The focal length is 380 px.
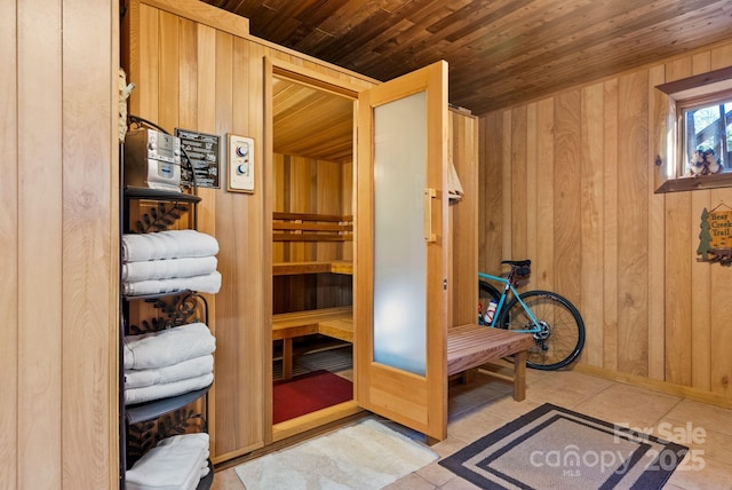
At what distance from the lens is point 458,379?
3.12 m

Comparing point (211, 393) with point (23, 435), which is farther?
point (211, 393)

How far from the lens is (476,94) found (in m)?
3.52

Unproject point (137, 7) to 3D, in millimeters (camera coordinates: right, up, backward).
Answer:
(-992, 1032, -1653)

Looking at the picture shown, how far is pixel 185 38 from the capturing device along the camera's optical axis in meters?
1.78

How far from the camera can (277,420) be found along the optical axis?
92.8 inches

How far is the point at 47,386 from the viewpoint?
996 millimetres

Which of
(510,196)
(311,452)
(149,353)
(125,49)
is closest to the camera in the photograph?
(149,353)

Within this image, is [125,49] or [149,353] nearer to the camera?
[149,353]

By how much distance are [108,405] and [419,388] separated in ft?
5.00

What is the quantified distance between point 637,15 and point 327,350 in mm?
3701

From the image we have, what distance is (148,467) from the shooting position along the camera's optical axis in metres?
1.43

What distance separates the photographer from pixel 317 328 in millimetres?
3229

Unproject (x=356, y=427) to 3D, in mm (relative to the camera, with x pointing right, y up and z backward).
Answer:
(-61, -1138, -2371)

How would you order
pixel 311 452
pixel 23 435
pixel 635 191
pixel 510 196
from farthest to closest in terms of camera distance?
pixel 510 196
pixel 635 191
pixel 311 452
pixel 23 435

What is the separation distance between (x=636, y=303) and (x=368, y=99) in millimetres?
2626

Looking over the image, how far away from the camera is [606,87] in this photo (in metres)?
3.15

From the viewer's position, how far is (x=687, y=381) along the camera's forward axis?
280 centimetres

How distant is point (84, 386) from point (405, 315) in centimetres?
160

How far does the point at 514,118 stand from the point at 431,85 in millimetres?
2036

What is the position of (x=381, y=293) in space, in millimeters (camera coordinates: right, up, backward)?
(99, -310, -2426)

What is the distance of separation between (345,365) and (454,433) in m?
1.49
